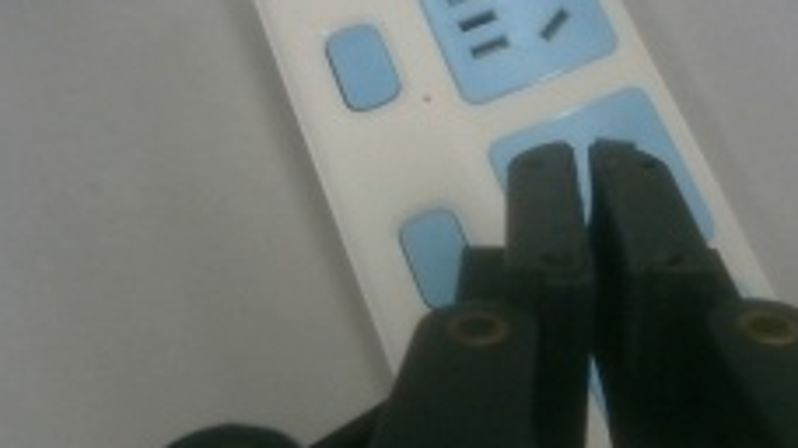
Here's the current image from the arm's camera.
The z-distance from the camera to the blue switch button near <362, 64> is 0.152 m.
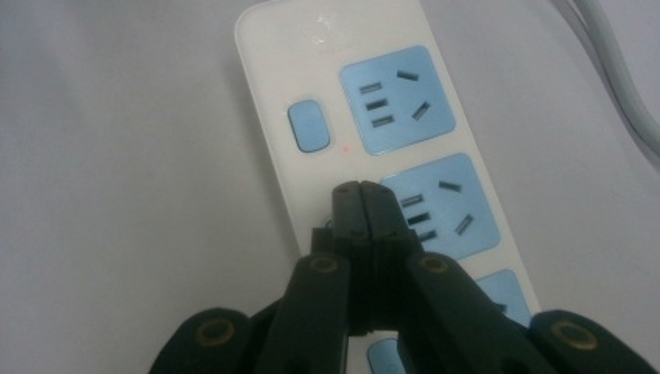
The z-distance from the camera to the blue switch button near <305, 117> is 0.117 m.
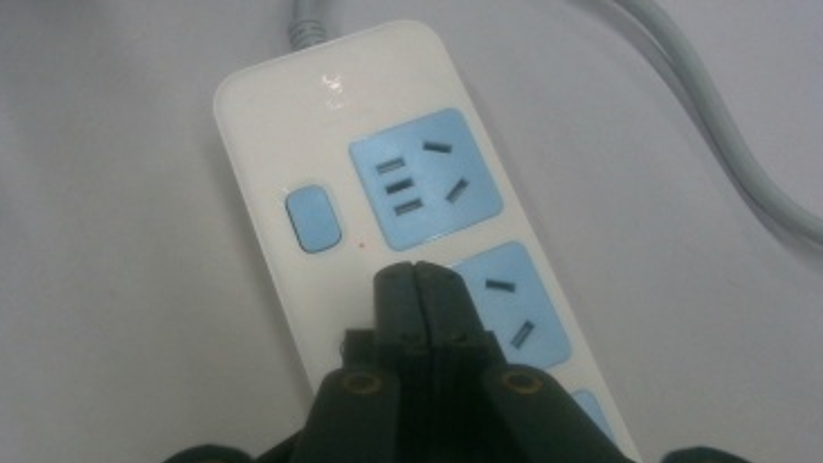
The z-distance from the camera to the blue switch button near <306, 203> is 0.131 m.
